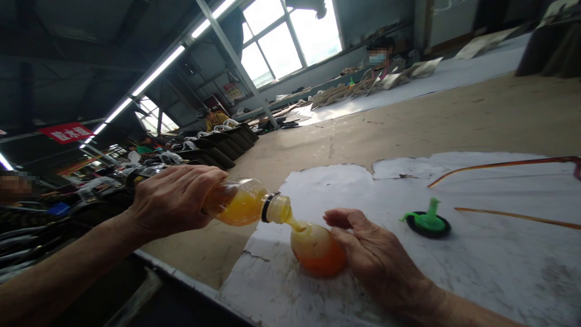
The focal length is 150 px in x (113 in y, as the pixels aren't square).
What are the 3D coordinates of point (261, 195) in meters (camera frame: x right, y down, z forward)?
(-0.032, 0.045, 0.153)

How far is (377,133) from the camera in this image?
0.517 meters

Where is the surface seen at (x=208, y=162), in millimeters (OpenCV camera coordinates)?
(-362, -4, 614)

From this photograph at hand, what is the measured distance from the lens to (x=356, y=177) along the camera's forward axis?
0.350 meters

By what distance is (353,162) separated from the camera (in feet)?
1.355

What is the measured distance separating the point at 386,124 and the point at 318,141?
239 mm

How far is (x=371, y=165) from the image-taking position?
1.239 ft

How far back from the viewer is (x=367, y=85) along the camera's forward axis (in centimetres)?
127.4

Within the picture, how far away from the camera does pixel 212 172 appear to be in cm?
15.6

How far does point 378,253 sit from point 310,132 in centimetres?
68.8

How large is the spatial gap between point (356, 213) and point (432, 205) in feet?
0.263

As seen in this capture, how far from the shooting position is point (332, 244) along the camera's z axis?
0.177 m

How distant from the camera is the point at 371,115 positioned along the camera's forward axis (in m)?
0.670

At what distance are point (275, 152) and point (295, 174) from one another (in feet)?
0.901

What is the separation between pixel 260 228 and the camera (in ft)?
0.962

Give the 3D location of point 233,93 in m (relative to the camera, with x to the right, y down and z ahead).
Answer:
(-2.020, -3.278, 5.011)

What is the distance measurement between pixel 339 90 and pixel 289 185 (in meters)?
1.330
